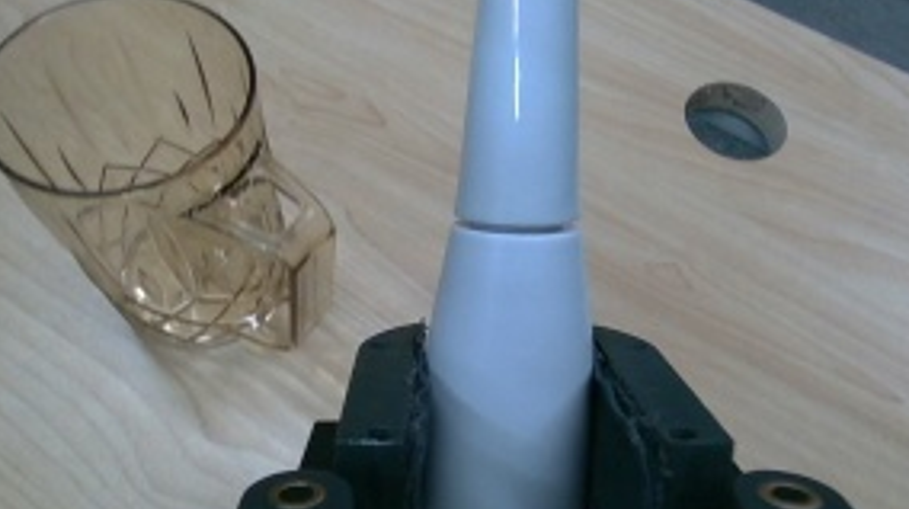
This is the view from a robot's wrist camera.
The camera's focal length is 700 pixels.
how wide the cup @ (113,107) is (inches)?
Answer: 3 inches.
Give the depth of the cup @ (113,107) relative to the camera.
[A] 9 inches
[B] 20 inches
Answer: [A] 9 inches
